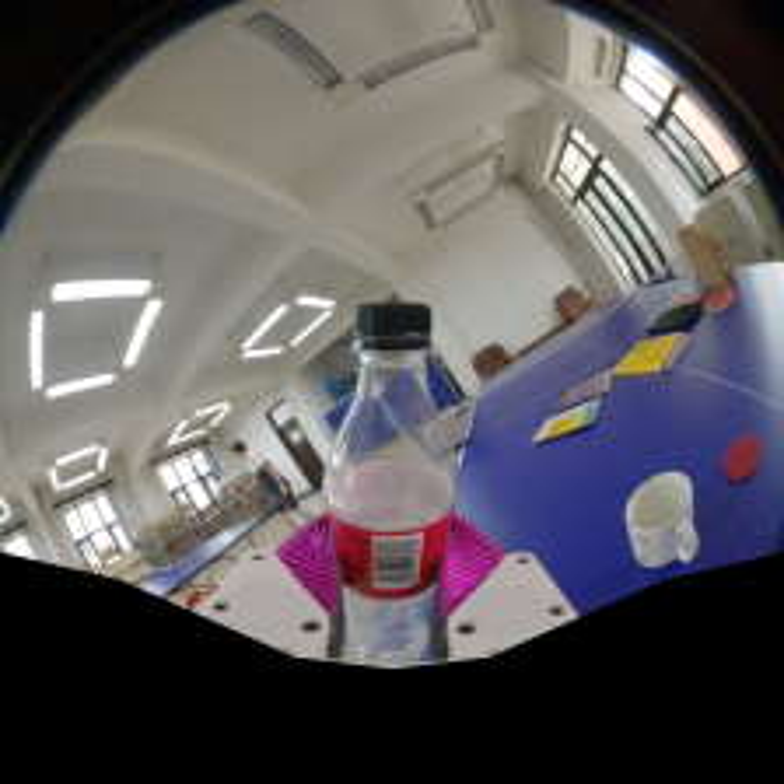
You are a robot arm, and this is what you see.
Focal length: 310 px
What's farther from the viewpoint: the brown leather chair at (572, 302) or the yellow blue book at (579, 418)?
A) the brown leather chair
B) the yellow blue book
A

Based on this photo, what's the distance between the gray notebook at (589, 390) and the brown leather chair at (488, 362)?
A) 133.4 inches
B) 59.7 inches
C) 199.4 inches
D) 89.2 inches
C

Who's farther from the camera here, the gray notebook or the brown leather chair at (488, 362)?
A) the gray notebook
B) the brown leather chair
B

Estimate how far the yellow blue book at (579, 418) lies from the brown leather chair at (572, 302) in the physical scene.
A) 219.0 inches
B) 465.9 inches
A

